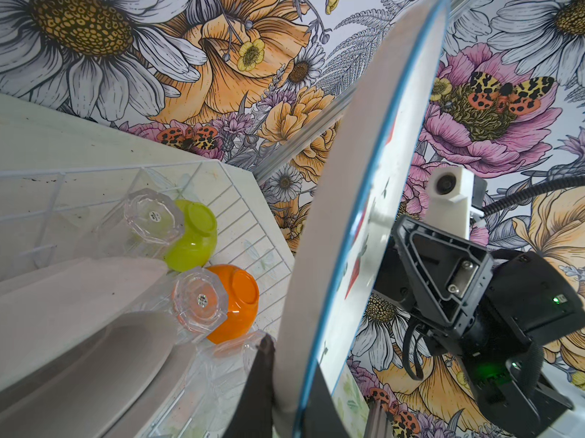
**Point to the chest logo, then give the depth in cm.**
I can't find the chest logo in this picture.

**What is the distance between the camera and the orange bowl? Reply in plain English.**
About 34.3 cm.

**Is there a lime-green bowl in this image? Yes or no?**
Yes.

